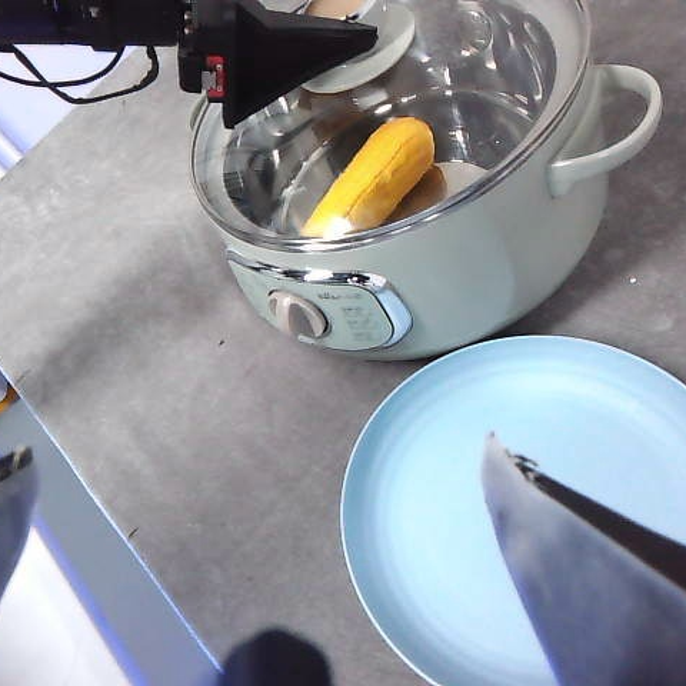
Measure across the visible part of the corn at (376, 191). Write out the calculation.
Actual size: about 4.4 cm
Edges: (349, 165), (395, 209)
Size in the image = sqrt((395 - 349)^2 + (209 - 165)^2) = 64 px
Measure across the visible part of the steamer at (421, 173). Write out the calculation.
Actual size: about 22.9 cm
Edges: (239, 286), (596, 66)
Size in the image = sqrt((596 - 239)^2 + (286 - 66)^2) = 419 px
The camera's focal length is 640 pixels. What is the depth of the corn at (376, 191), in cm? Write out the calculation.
Depth = focal length * actual size / size in the image = 640 * 4.4 / 64 = 44.0 cm
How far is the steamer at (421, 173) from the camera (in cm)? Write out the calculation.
Depth = focal length * actual size / size in the image = 640 * 22.9 / 419 = 35.0 cm
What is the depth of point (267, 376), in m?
0.48
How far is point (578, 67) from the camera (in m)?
0.32
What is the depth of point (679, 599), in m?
0.08
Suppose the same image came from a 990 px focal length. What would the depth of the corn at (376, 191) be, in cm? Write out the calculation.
Depth = focal length * actual size / size in the image = 990 * 4.4 / 64 = 68.1 cm
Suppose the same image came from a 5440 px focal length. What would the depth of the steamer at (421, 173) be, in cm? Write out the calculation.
Depth = focal length * actual size / size in the image = 5440 * 22.9 / 419 = 297.3 cm
